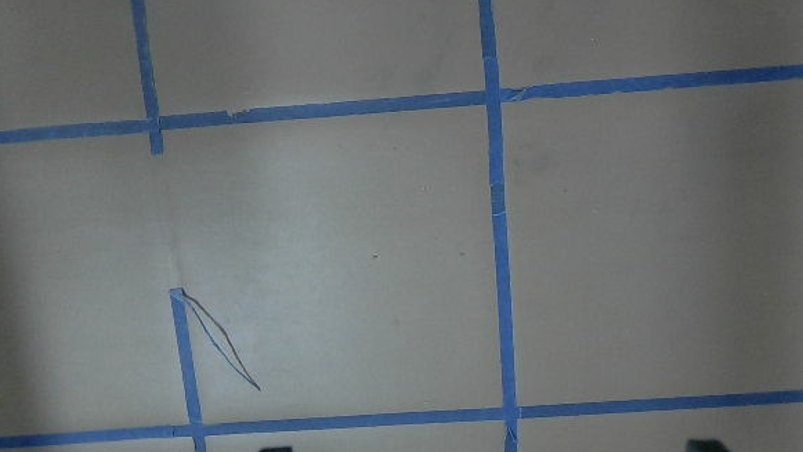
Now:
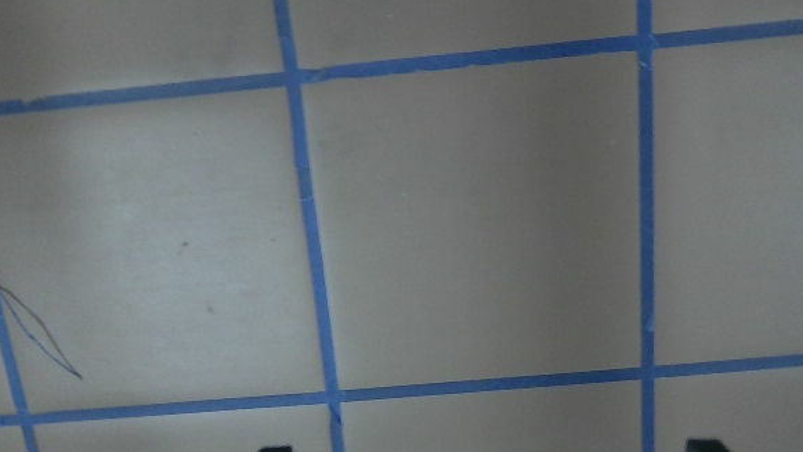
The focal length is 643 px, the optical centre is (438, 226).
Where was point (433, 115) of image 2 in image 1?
[628, 135]
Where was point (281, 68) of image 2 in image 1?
[482, 87]
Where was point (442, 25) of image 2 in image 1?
[643, 49]
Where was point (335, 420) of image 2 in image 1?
[510, 438]
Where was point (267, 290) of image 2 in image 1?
[452, 304]
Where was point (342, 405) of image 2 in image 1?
[518, 422]
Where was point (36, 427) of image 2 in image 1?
[207, 439]
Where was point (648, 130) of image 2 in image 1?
out of view
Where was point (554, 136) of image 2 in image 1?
[746, 157]
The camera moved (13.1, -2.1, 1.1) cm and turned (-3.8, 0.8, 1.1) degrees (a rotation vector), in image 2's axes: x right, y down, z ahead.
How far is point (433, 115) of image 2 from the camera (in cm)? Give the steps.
In image 1: (628, 135)
Lens distortion: small
Corrected for the turn = (628, 135) rotated by (3.8, -0.8, -1.1) degrees = (618, 88)
Disparity in x = 618 − 433 = 185 px
Pixels from centre = 618 − 438 = 180 px
Depth = (focal length × move right − pixels from centre × move ahead) ÷ disparity = (643 × 13.1 − 180 × 1.1) ÷ 185 = (8423.3 − 198) ÷ 185 = 8225.3 ÷ 185 = 44.5 cm
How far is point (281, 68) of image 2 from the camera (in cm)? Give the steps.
In image 1: (482, 87)
Lens distortion: small
Corrected for the turn = (482, 87) rotated by (3.8, -0.8, -1.1) degrees = (471, 41)
Disparity in x = 471 − 281 = 190 px
Pixels from centre = 471 − 438 = 33 px
Depth = (focal length × move right − pixels from centre × move ahead) ÷ disparity = (643 × 13.1 − 33 × 1.1) ÷ 190 = (8423.3 − 36.3) ÷ 190 = 8387 ÷ 190 = 44.1 cm
